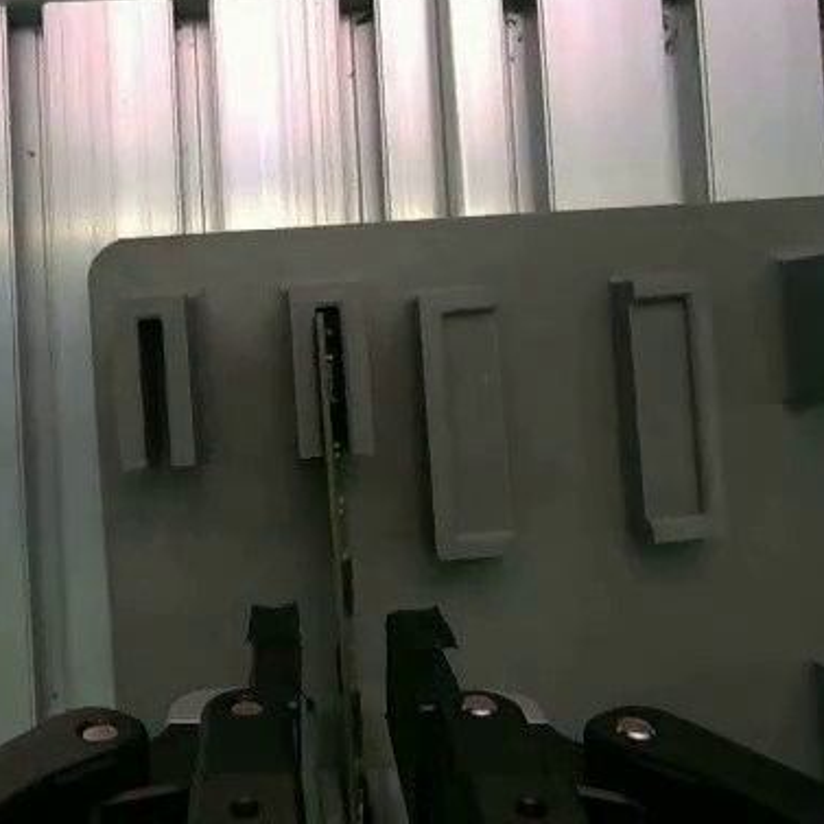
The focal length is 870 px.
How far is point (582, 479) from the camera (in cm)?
19.7
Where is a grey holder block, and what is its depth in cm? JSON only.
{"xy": [665, 348], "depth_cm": 19.1}
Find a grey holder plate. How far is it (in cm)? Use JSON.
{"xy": [591, 475], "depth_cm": 19.7}
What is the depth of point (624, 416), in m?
0.20
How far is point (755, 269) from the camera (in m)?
0.20
